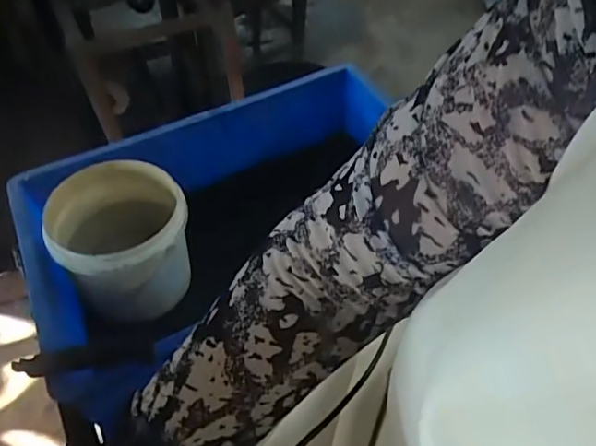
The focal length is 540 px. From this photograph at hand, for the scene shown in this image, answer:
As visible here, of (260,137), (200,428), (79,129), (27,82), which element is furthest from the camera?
(79,129)

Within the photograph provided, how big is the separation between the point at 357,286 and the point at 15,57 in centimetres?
118.6

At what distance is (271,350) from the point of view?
0.935 feet

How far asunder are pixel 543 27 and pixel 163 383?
256 mm

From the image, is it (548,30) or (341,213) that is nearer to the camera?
(548,30)

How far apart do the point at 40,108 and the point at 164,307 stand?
83.9 centimetres

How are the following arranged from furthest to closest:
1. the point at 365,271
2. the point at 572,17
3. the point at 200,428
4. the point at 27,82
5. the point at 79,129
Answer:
the point at 79,129 > the point at 27,82 > the point at 200,428 > the point at 365,271 > the point at 572,17

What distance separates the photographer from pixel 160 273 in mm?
628

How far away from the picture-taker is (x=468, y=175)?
21.8cm

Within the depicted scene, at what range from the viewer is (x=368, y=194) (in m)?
0.25

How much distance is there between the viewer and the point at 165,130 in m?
0.73

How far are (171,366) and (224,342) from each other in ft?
0.15

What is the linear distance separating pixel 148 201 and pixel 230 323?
0.47m

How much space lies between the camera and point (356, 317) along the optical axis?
0.29 metres

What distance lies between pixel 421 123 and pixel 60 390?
1.450 feet

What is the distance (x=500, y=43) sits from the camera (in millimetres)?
209

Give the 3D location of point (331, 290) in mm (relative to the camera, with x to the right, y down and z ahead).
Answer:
(17, 35, 278)

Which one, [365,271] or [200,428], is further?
[200,428]

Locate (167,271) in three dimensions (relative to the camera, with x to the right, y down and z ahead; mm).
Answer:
(-155, 58, 636)

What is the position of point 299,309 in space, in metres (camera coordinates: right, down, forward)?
(0.001, 0.046, 0.284)

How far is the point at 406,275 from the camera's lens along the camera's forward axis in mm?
256

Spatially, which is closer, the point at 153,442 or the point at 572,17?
the point at 572,17

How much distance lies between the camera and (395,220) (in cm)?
24.2
